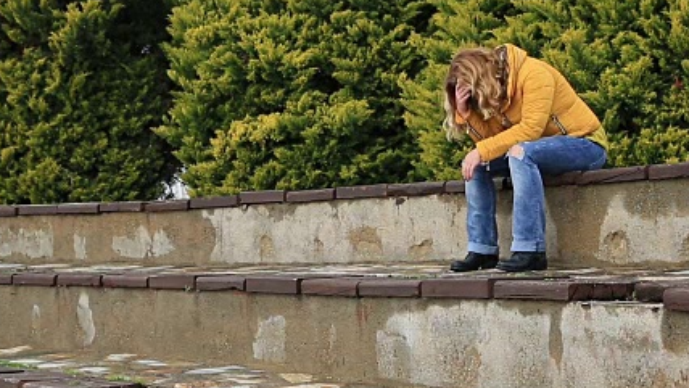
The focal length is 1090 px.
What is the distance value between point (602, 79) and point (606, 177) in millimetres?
1116

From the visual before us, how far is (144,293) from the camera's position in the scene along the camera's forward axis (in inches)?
251

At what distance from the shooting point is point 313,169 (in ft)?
28.9

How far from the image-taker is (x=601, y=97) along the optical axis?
654 cm

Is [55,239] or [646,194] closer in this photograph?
[646,194]

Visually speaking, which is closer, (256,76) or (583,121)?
(583,121)

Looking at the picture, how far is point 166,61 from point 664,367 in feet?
26.9

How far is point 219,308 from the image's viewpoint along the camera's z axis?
5.91m

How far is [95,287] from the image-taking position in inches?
262

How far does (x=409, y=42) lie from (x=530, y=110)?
3.16 m

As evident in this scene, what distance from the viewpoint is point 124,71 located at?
1082 cm

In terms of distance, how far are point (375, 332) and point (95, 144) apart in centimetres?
623

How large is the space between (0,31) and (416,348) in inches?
293

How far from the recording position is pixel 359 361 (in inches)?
200

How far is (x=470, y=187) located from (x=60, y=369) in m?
2.41

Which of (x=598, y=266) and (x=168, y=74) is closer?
(x=598, y=266)

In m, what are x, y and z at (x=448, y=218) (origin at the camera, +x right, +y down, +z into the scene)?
(0.63, 0.15, 6.58)

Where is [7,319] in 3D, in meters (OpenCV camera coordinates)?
(-2.22, 0.82, 7.30)

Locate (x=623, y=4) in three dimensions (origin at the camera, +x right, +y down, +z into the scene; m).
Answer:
(1.70, -1.16, 6.58)

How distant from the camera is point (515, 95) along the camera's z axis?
18.6 ft

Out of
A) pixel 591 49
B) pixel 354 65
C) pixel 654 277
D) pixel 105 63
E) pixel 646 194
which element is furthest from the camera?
pixel 105 63

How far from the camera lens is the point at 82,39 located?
1053cm

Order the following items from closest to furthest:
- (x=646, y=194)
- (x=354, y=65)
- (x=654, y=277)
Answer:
(x=654, y=277)
(x=646, y=194)
(x=354, y=65)
